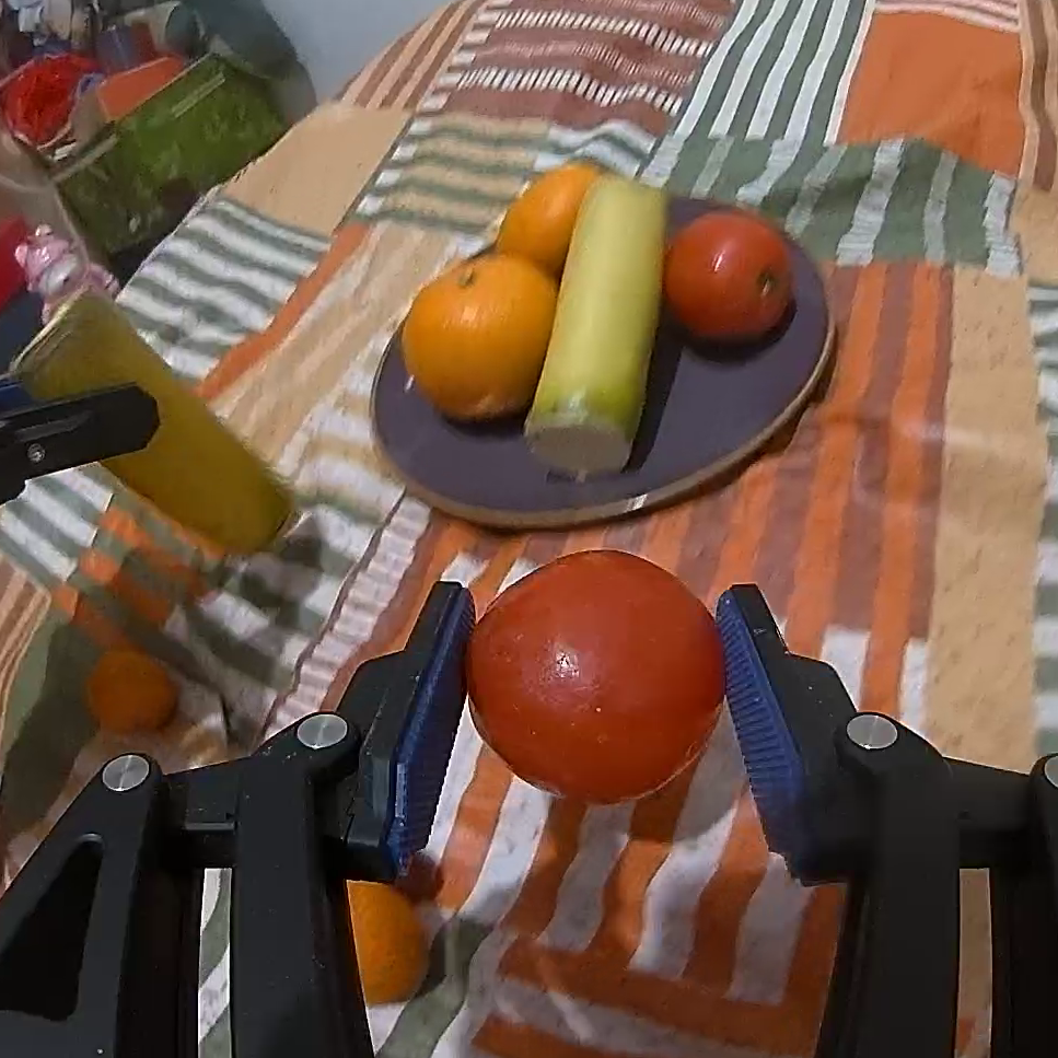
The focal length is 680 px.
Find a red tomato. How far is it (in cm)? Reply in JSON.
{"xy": [728, 265], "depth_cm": 23.5}
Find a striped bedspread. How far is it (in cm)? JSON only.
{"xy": [1044, 522], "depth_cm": 17.1}
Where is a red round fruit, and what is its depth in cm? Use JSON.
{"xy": [594, 670], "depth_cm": 9.6}
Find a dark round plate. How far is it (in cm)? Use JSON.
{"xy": [716, 408], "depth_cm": 23.4}
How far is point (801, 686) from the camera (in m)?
0.084
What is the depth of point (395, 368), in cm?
29.6
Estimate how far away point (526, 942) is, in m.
0.129
